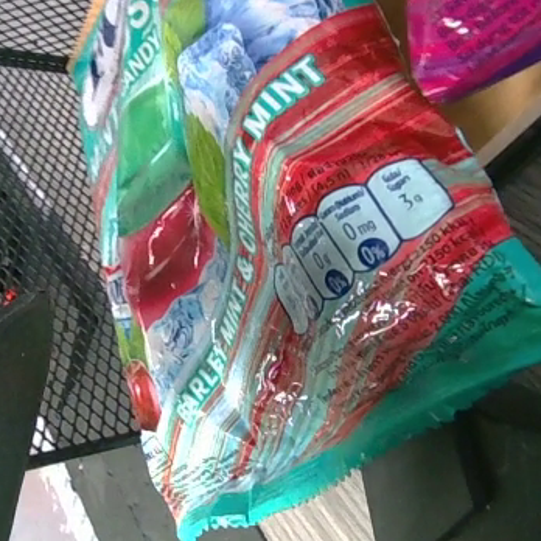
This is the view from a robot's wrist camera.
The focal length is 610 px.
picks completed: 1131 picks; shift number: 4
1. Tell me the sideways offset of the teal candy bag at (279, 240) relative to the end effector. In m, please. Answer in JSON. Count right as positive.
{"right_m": 0.014}
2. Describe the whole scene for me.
A shiny bag of Barley Mint & Cherry Mint candy fills most of the view, with pictures of sweets, ice cubes and mint leaves on it. Behind it on the left is a dark metal mesh, and part of another packet shows at the top right. Some of a grey, wood-grained surface is visible at the bottom.
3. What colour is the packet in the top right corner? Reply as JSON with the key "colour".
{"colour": "magenta"}
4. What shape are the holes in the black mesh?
The holes in the mesh are diamond-shaped.
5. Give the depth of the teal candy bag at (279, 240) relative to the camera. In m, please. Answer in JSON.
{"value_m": 0.090}
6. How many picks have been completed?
1131 picks have been completed.
